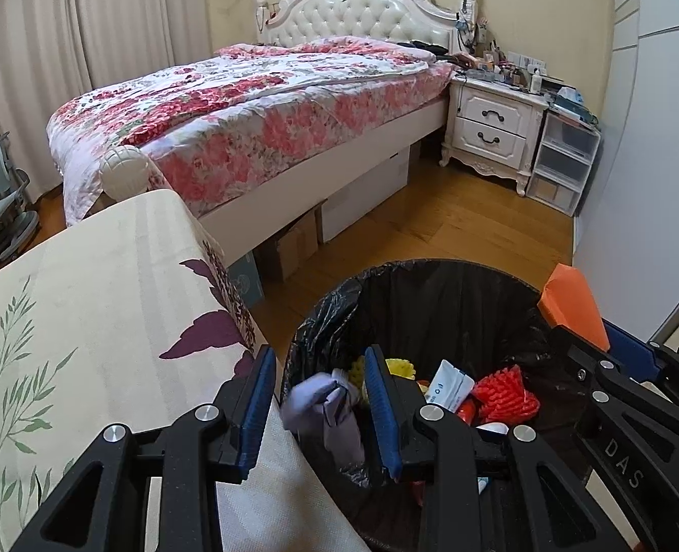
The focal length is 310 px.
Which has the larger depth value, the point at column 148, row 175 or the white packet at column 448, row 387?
point at column 148, row 175
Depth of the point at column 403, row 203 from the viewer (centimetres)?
141.8
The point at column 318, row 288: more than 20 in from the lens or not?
yes
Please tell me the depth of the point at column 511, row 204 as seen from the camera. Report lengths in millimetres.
1453
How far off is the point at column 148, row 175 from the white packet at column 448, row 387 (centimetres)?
54.1
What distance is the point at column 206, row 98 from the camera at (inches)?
23.2
